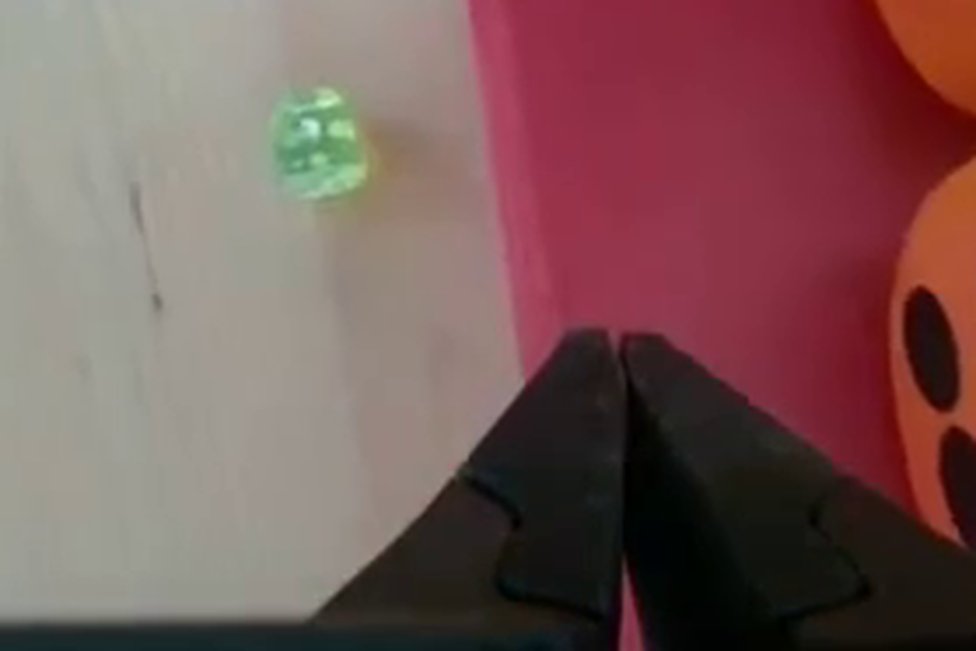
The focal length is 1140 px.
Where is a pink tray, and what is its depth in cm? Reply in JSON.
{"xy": [669, 92], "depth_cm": 18.7}
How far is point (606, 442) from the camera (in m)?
0.081
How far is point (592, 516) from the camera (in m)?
0.070
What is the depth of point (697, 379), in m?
0.094
